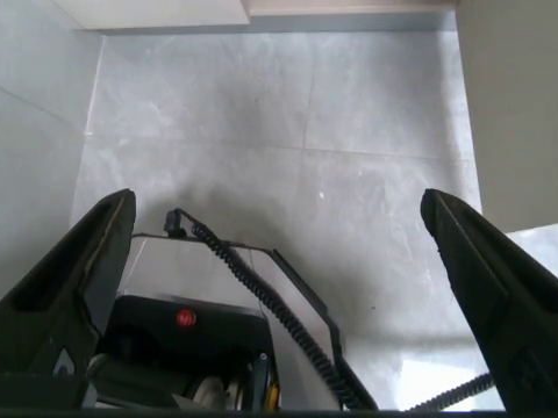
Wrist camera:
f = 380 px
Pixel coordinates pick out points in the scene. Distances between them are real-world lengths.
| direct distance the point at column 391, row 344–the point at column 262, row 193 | 39.5 cm |
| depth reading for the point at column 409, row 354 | 73.4 cm |
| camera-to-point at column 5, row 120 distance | 70.9 cm |
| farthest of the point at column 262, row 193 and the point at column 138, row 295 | The point at column 262, row 193 |
